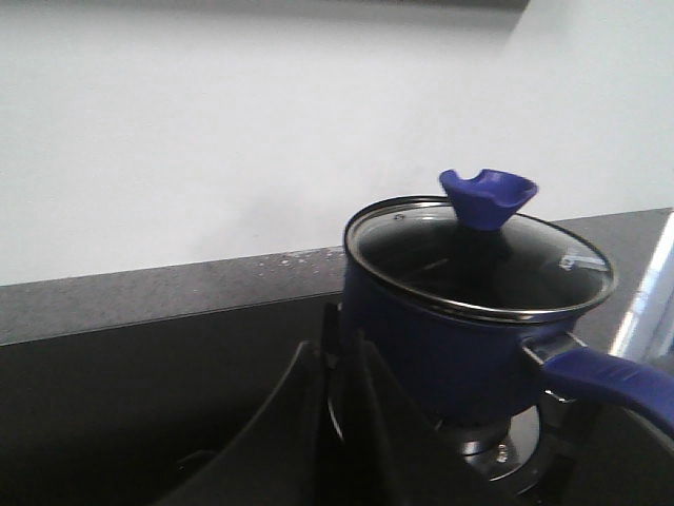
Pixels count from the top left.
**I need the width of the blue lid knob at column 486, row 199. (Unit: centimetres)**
Approximately 4.5 cm.

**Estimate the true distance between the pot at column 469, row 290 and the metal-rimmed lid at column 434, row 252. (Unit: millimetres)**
Approximately 44 mm.

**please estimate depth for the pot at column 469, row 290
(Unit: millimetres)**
Approximately 290 mm.

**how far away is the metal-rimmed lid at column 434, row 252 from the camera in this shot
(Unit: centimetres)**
Approximately 32.8 cm.

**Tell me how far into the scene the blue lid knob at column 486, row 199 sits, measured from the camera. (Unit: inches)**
Approximately 11.8 in.

